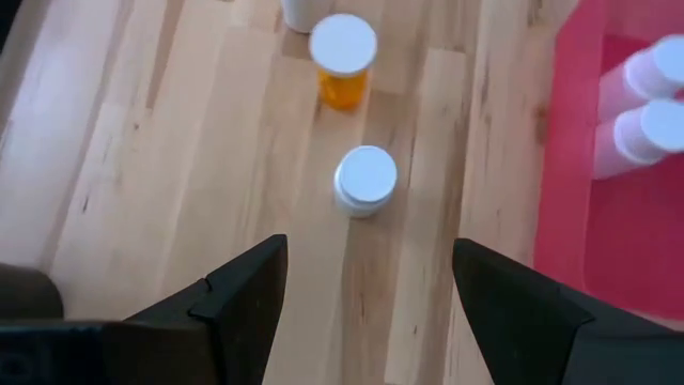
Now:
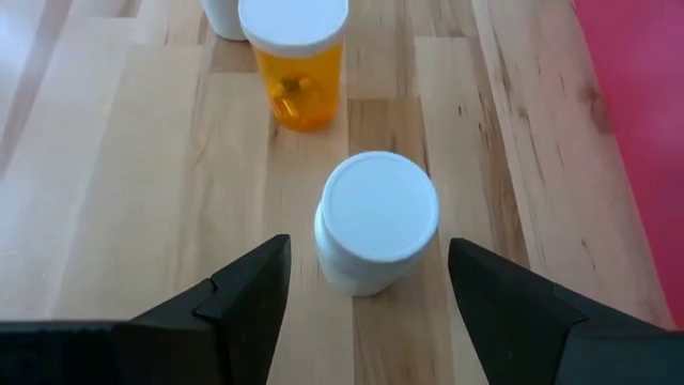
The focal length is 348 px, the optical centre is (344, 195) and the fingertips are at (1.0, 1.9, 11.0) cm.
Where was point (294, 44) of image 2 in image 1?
[340, 71]
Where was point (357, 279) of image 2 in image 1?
[353, 210]
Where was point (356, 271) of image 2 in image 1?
[353, 205]
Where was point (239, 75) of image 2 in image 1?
[301, 61]
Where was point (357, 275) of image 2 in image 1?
[353, 207]
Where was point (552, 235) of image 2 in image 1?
[480, 205]
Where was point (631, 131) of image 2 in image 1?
[556, 145]
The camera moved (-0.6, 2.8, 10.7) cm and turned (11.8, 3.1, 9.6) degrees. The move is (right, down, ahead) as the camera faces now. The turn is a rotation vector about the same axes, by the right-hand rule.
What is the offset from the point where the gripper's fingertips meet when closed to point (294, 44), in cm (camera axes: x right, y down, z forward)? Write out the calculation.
Match in image 1: (340, 71)
Lens distortion: small
Corrected for the turn = (340, 71) rotated by (-11.8, -3.1, -9.6) degrees = (308, 150)
Parallax in y = 150 − 44 = 106 px
Pixels from centre = 150 − 195 = -45 px
Depth = (focal length × move down − pixels from centre × move ahead) ÷ parallax = (348 × 2.8 − (-45) × 10.7) ÷ 106 = (974.4 − (-481.5)) ÷ 106 = 1455.9 ÷ 106 = 13.7 cm
Right of the camera = (x − centre x) × depth ÷ focal length = (294 − 344) × 13.7 ÷ 348 = -2.0 cm
Down from the camera = (y − centre y) × depth ÷ focal length = (44 − 195) × 13.7 ÷ 348 = -5.9 cm
From the fingertips = (right, down, depth) − fingertips = (-2.0, -5.9, 13.7) − (1.0, 1.9, 11.0) = (-3.0, -7.8, 2.7) cm
Would the fingertips close on that exact spot? no
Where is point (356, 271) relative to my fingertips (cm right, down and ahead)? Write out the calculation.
Match in image 1: (353, 205)
Lens distortion: small, but the point shifts too little to triangulate reliably
Depth by eye ≈ 10.9 cm
Right of the camera = (x − centre x) × depth ÷ focal length = (356 − 344) × 10.9 ÷ 348 = 0.4 cm
Down from the camera = (y − centre y) × depth ÷ focal length = (271 − 195) × 10.9 ÷ 348 = 2.4 cm
From the fingertips = (right, down, depth) − fingertips = (0.4, 2.4, 10.9) − (1.0, 1.9, 11.0) = (-0.6, 0.5, -0.1) cm
Would the fingertips close on that exact spot? yes
